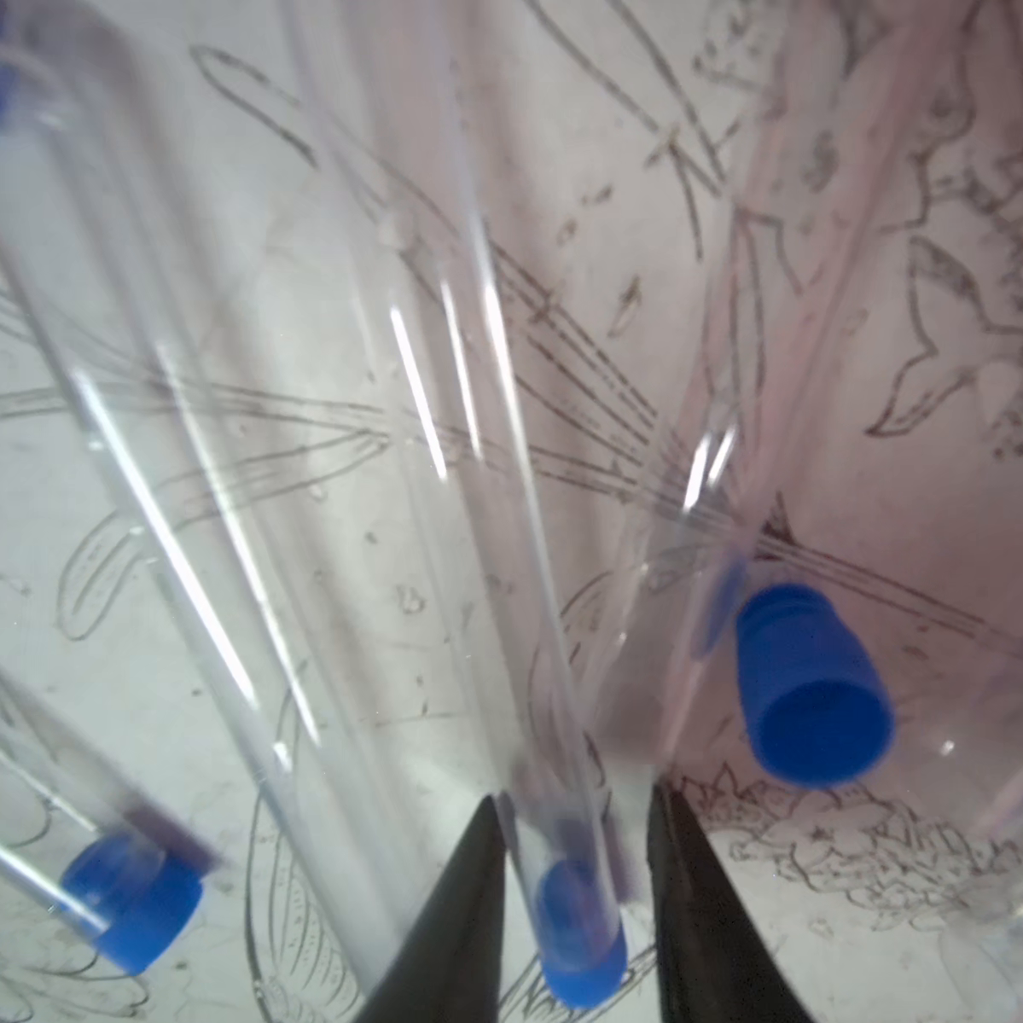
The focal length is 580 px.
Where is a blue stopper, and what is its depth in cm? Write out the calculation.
Pixel: (818, 712)
Edges: (743, 714), (867, 656)
Apparent size = sqrt((867 - 743)^2 + (714 - 656)^2) = 137 px
Physical size ≈ 1.5 cm
Distance from the camera = focal length * physical size / apparent size = 580 * 1.5 / 137 = 6.4 cm
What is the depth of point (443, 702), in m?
0.091
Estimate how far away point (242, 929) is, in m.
0.123
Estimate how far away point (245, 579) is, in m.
0.085
